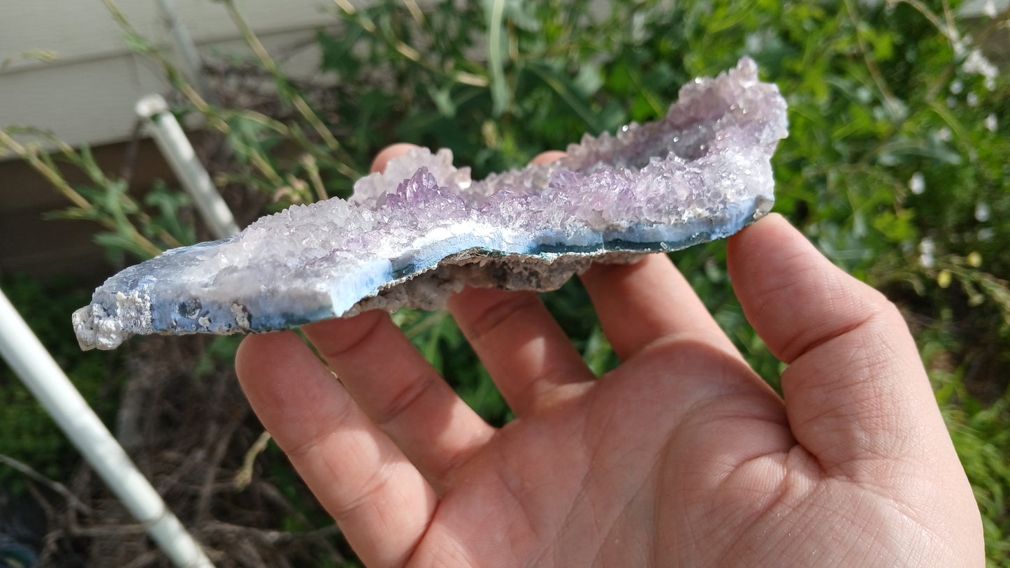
Longest side of the amethyst geode slice — how long? Give it in cm. No need to be exact. Say it as you would aloud.
=> Fifteen centimetres.
distance camera the amethyst geode slice
Give it in cm. No need to be exact. Say it as you would aloud.
=> Fourteen centimetres.
